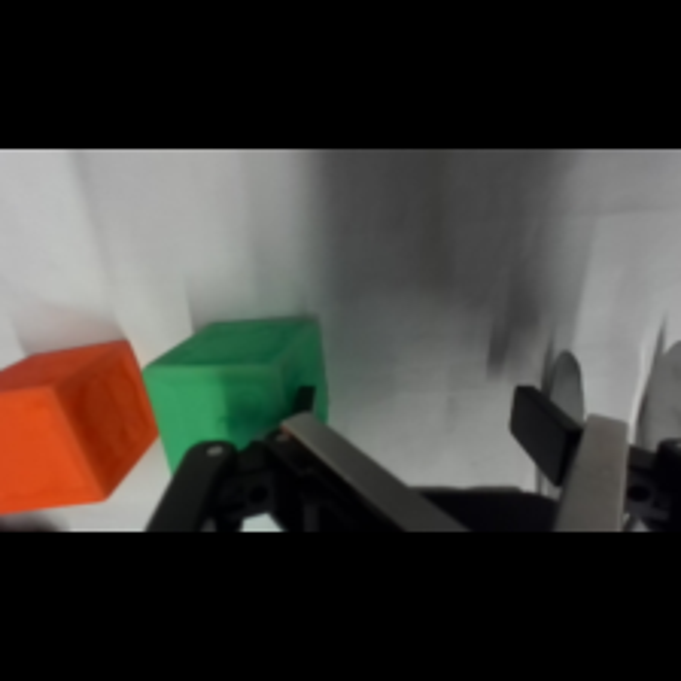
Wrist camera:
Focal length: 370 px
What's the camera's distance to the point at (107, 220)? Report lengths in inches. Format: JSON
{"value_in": 7}
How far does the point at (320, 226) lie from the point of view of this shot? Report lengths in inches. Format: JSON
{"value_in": 6}
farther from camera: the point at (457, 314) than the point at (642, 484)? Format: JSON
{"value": true}
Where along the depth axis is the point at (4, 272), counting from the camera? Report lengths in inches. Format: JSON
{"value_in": 7}
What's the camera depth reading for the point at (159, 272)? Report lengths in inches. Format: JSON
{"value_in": 7}
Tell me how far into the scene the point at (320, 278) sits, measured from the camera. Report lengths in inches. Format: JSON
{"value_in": 7}
